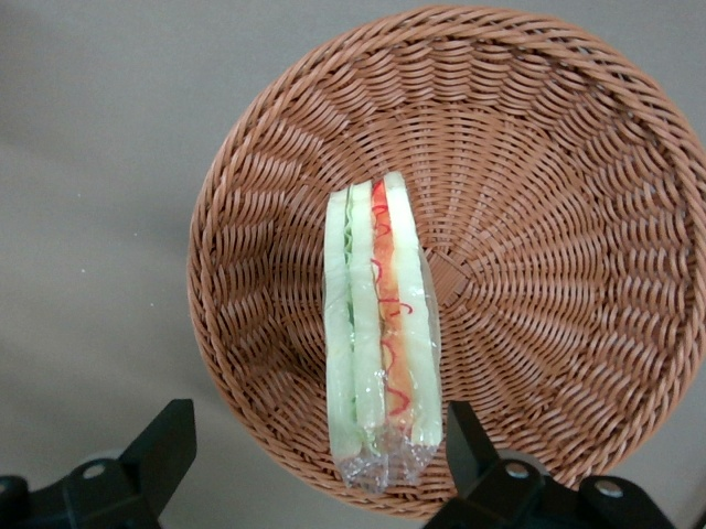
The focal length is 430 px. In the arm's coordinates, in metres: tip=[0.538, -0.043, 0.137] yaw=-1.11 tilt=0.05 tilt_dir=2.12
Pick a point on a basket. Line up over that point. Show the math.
Basket: pixel (551, 165)
Spot straight below the gripper: (331, 377)
Gap right in the image: about 0.128 m
Gap up in the image: about 0.096 m
Image right, in the arm's axes = (cos(yaw), sin(yaw)) = (cos(-1.11), sin(-1.11)) = (0.445, -0.896)
Image up, in the arm's axes = (-sin(yaw), cos(yaw)) = (0.896, 0.445)
Move = gap right * image right + gap up * image up = 0.128 * (0.445, -0.896) + 0.096 * (0.896, 0.445) = (0.143, -0.072) m
New position = tip + move = (0.538, -0.043) + (0.143, -0.072) = (0.681, -0.115) m
Distance to move = sqrt(0.143^2 + (-0.072)^2) = 0.160 m
Already lined up (within 0.02 m)? 0.160 >= 0.02, so no
